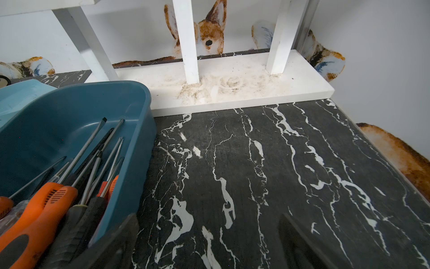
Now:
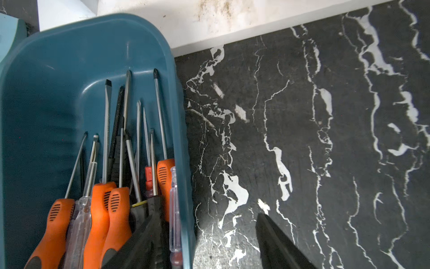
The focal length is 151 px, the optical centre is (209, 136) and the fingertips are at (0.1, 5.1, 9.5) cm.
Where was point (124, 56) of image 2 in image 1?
[124, 110]
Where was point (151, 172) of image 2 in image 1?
[105, 185]
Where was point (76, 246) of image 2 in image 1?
out of view
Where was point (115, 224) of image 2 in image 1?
[46, 214]
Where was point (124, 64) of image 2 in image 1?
[121, 114]
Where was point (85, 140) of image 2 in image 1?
[60, 161]
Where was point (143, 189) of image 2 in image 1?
[91, 198]
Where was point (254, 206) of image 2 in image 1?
[198, 234]
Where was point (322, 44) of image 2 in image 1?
[253, 118]
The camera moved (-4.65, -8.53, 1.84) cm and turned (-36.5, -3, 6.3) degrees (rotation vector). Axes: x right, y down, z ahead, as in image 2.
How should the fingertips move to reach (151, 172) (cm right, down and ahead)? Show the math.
Same point in image 1: (105, 185)
Lens distortion: small
Without the rotation = (105, 185) rotated by (36.5, 3, -6.3) degrees = (118, 96)
Disparity in y = 96 − 172 = -76 px
Pixels from centre = 96 − 136 = -40 px
Depth = (focal length × move down − pixels from centre × move ahead) / disparity = (151 × (-8.53) − (-40) × 1.84) / (-76) = (-1288.03 − (-73.6)) / (-76) = -1214.43 / (-76) = 16.0 cm
Right of the camera = (x − centre x) × depth / focal length = (151 − 209) × 16.0 / 151 = -6.1 cm
Down from the camera = (y − centre y) × depth / focal length = (172 − 136) × 16.0 / 151 = 3.8 cm
From the fingertips = (right, down, depth) − fingertips = (-6.1, 3.8, 16.0) − (0.1, 5.1, 9.5) = (-6.2, -1.3, 6.5) cm
If I closed now, would that point be between the fingertips? no
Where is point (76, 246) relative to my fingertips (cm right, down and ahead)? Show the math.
Same point in image 1: out of view, so can't triangulate
Depth by eye ≈ 14.1 cm
Right of the camera ≈ -12.5 cm
Down from the camera ≈ 9.7 cm
From the fingertips = (right, down, depth) − fingertips = (-12.5, 9.7, 14.1) − (0.1, 5.1, 9.5) = (-12.6, 4.6, 4.6) cm
If I closed now, would that point be between the fingertips? no
